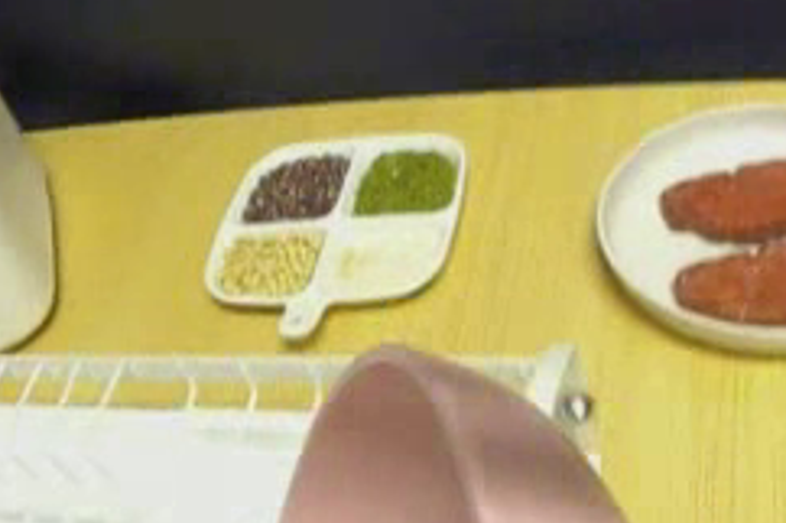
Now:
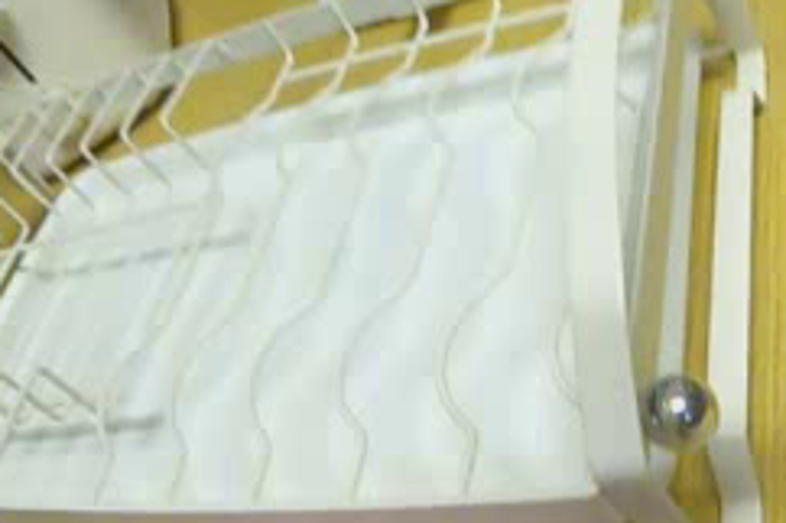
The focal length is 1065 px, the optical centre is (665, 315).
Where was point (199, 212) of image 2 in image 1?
[88, 486]
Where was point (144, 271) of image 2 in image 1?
out of view
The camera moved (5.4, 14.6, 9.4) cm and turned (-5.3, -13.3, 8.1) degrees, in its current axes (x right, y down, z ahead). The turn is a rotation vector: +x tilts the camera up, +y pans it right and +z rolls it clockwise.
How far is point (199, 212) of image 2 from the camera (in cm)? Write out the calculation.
In image 1: (88, 486)
Lens distortion: too large to triangulate
Depth by eye ≈ 47.1 cm
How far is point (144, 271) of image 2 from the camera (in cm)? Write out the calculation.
In image 1: out of view, so can't triangulate
Depth by eye ≈ 45.9 cm
